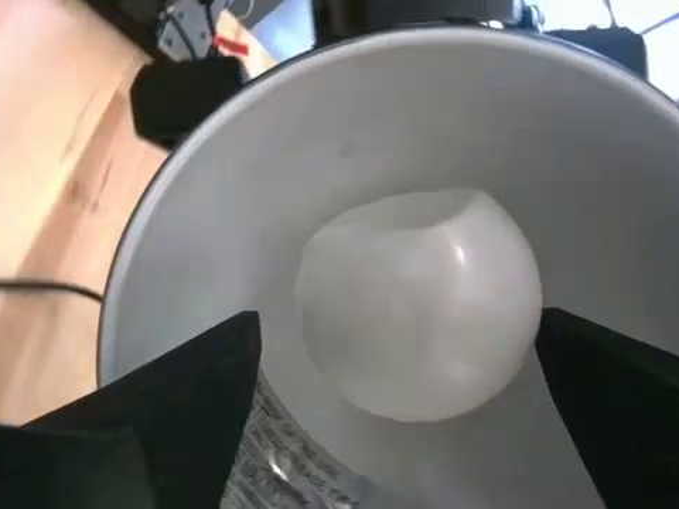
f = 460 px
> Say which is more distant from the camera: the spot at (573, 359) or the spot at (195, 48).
the spot at (195, 48)
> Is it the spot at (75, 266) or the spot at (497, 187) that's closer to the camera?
the spot at (497, 187)
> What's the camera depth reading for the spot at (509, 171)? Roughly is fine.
about 0.11 m
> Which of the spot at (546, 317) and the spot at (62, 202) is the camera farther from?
the spot at (62, 202)
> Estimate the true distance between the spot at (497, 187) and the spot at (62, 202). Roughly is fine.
about 0.38 m
